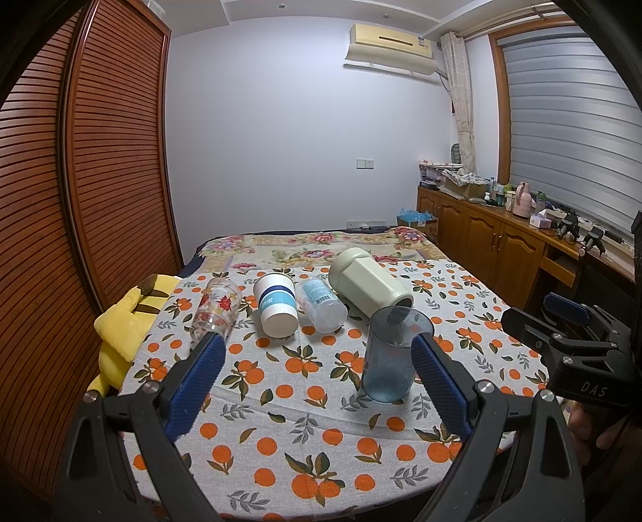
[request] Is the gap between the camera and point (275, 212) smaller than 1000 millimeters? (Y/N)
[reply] N
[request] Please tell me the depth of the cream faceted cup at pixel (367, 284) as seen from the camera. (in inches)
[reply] 14.3 inches
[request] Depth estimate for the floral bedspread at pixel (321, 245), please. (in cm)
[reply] 140.9 centimeters
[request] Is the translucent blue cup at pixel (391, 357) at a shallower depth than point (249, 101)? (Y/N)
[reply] Y
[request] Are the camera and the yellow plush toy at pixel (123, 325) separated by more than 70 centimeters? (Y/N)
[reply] N
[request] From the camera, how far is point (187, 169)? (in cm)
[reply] 193.3 centimeters
